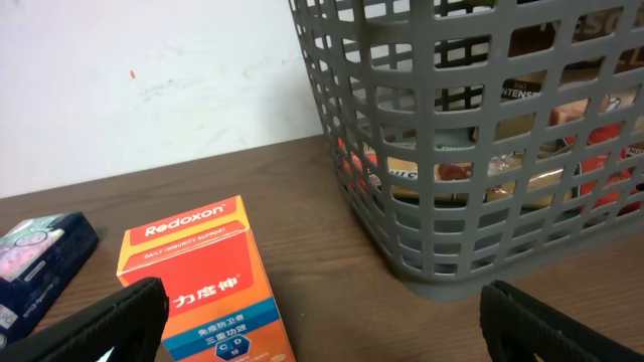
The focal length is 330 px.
Is it the basket at pixel (457, 81) or the orange box at pixel (193, 249) that's closer to the gripper fingers?
The orange box

